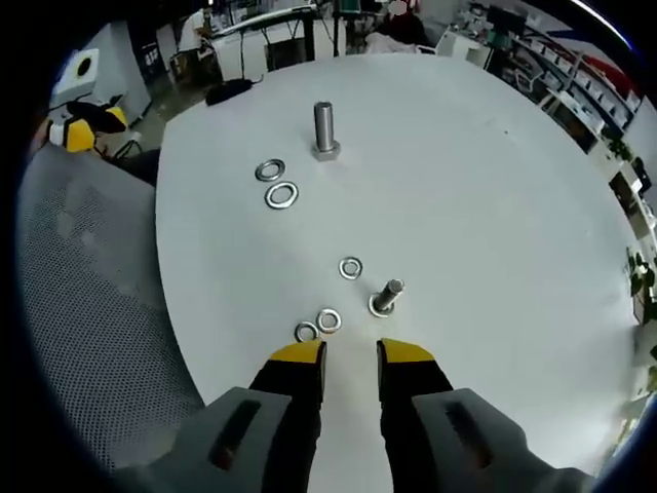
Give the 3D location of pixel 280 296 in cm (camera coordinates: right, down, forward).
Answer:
(-5.2, 4.3, 17.2)

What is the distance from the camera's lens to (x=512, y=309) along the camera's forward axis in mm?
164

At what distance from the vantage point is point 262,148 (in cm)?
25.6

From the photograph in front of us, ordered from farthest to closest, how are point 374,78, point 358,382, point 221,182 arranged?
point 374,78, point 221,182, point 358,382

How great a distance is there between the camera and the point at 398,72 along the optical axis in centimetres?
41.2

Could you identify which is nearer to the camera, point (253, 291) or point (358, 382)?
point (358, 382)

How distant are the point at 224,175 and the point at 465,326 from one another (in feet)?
1.029

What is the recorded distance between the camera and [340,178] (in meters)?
0.229

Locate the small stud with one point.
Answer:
(387, 298)

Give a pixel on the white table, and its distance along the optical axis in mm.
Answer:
(493, 185), 237 mm

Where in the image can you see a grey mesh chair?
(82, 308)

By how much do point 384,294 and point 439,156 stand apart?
0.220 meters

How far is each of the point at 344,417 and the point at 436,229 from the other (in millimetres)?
189

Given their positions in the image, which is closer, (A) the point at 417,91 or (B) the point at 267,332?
(B) the point at 267,332

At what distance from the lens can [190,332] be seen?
15.4 centimetres

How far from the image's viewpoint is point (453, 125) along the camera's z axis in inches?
11.67

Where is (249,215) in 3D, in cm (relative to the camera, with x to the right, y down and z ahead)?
(-9.6, -3.1, 20.8)

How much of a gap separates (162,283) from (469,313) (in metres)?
0.312

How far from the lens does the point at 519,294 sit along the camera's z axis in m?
0.171

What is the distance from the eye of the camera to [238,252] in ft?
0.623
